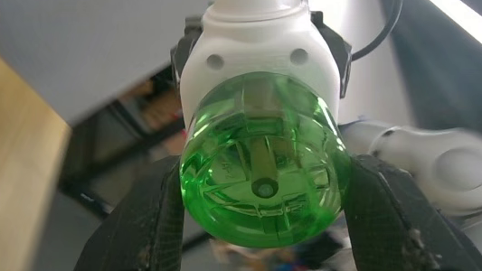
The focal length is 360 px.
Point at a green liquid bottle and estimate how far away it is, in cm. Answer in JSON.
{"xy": [265, 166], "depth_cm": 8.9}
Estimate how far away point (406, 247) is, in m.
0.06
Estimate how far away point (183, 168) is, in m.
0.08
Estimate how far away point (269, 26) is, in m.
0.10
